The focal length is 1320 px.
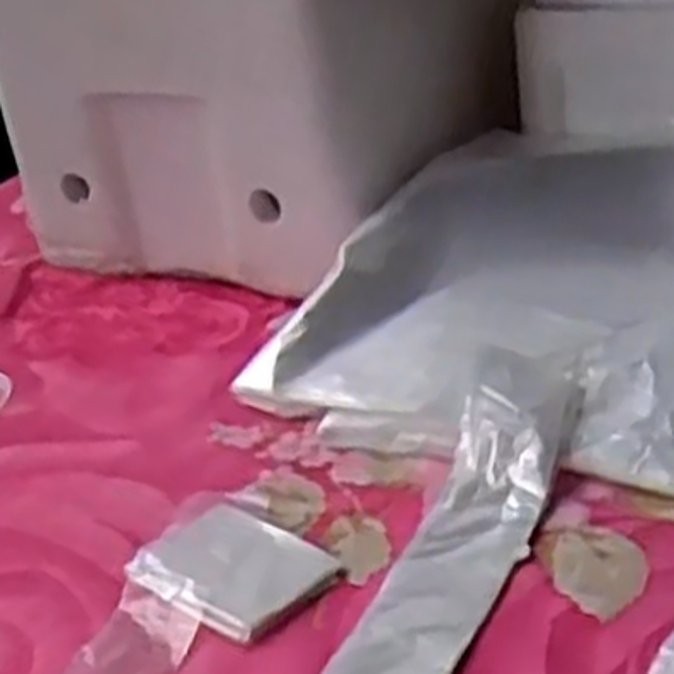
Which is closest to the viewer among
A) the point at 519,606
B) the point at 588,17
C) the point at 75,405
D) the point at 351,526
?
the point at 519,606

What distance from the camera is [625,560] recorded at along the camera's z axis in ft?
1.957

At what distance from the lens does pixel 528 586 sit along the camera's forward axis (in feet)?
1.933

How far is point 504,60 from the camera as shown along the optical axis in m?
0.868

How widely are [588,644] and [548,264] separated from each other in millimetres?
271

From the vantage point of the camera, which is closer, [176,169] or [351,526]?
[351,526]

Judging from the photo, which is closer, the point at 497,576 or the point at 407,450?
the point at 497,576

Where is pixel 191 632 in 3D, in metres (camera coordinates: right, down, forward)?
(-0.064, 0.130, 0.582)

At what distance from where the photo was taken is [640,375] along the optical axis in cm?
67.3

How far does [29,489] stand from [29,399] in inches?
4.00

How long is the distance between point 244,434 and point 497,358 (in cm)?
15.3

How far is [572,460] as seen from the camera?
649 mm

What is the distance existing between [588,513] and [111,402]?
297mm

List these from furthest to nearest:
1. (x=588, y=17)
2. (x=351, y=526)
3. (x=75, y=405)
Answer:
(x=588, y=17)
(x=75, y=405)
(x=351, y=526)

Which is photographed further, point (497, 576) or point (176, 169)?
point (176, 169)

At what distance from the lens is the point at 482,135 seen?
867mm

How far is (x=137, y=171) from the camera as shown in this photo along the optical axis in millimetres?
864

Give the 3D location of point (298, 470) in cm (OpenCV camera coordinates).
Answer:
(-2.0, 7.0, 69.2)

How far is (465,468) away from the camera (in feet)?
2.126

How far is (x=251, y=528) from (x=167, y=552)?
1.62 inches

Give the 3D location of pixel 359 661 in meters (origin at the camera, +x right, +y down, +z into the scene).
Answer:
(0.010, 0.134, 0.548)

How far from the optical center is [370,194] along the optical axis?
84.4 cm

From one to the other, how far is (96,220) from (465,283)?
0.287 meters
